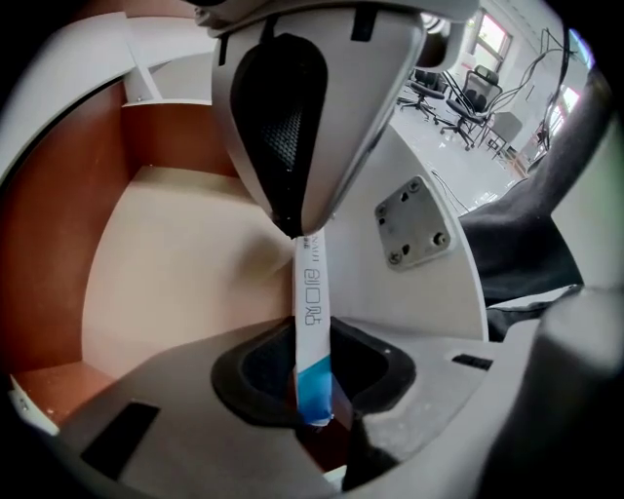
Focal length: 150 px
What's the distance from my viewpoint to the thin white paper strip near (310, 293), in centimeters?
10.0 centimeters.
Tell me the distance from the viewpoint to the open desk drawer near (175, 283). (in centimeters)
11.2 centimeters.
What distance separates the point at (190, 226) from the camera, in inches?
5.3 inches.
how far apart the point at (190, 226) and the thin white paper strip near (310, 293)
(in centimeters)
14.6 centimeters.
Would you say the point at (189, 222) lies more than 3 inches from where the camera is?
Yes.
